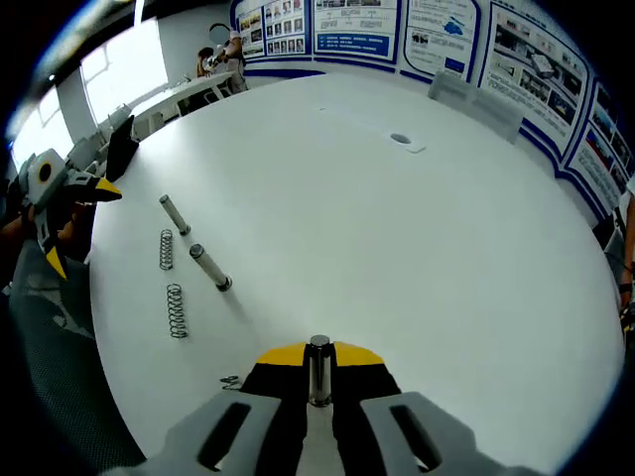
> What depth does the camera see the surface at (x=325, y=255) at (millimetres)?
Maybe 202 millimetres.
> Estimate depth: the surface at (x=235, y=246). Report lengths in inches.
That's 8.2 inches.
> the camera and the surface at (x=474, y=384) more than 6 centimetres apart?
yes
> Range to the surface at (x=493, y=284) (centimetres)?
About 17.9 centimetres from the camera.
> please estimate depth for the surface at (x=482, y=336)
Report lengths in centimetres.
It's about 14.7 centimetres away.
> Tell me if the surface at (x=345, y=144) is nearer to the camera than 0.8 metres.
yes
